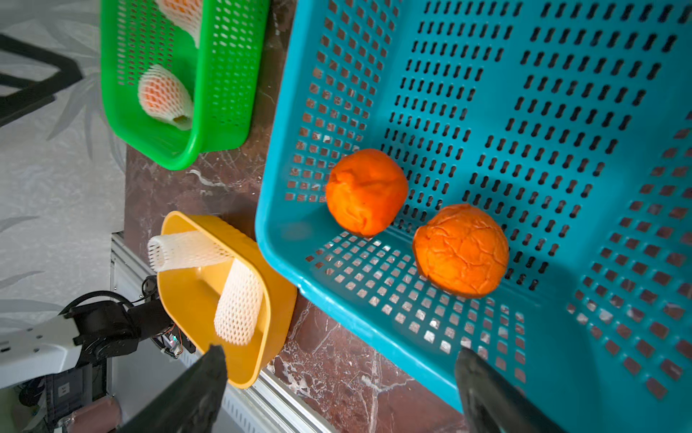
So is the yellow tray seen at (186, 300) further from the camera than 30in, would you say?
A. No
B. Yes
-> A. No
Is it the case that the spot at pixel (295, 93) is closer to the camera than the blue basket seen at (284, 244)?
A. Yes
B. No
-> A. Yes
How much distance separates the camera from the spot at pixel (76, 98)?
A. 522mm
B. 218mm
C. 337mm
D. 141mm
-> A. 522mm
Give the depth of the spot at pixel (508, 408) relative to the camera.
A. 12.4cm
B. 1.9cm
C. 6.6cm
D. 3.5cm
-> C. 6.6cm
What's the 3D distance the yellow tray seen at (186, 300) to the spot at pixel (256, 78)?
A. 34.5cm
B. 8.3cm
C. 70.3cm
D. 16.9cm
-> A. 34.5cm
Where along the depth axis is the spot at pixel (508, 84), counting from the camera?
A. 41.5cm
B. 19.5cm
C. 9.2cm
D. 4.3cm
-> B. 19.5cm
